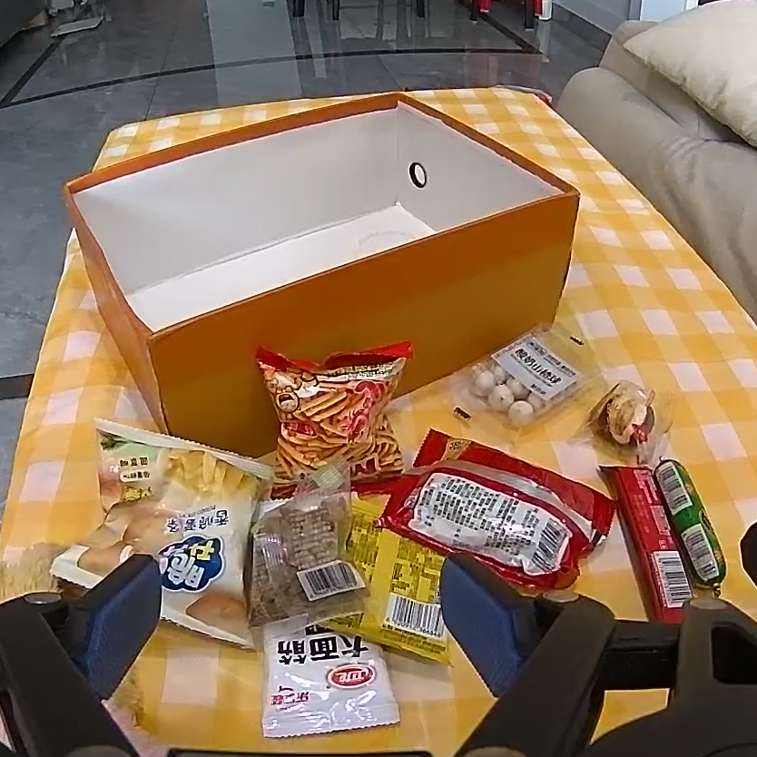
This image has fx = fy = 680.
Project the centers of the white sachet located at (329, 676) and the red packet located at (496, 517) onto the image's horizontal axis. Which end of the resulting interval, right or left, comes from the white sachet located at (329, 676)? Left
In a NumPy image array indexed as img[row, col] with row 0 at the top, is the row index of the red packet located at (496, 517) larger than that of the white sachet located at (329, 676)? No
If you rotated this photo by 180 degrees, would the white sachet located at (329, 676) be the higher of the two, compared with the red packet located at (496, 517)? Yes
